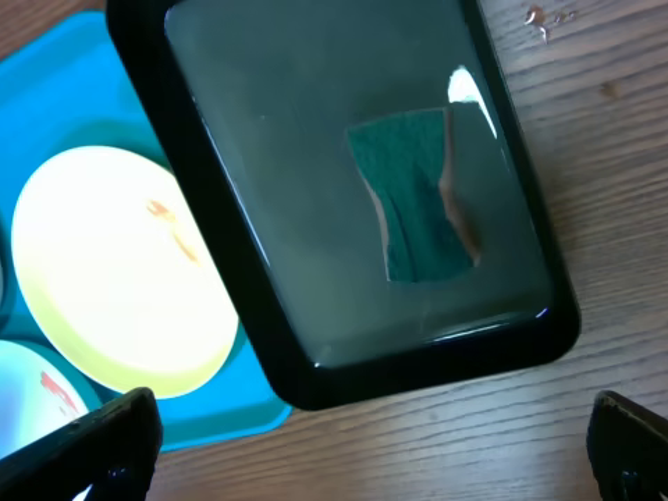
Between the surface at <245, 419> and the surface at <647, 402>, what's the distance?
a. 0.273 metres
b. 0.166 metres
a
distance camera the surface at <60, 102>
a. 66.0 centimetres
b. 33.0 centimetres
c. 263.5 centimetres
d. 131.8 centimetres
b
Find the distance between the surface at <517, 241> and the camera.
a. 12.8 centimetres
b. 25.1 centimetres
b
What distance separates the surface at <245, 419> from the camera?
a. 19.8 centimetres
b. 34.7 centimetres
b
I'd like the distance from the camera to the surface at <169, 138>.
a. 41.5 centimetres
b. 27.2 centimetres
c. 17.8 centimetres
b
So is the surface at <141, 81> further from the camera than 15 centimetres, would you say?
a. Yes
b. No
a
